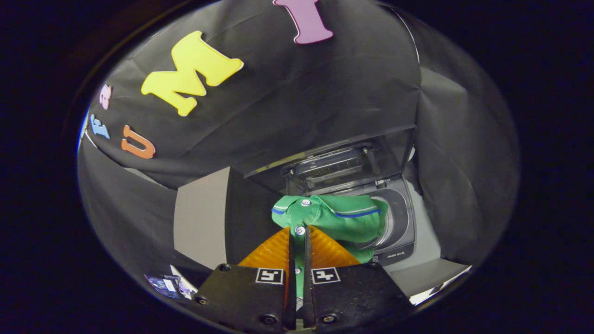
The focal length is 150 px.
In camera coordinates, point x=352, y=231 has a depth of 11.6 centimetres.
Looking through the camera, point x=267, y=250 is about 9.0 centimetres away.
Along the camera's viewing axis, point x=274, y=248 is 9.4 centimetres out.
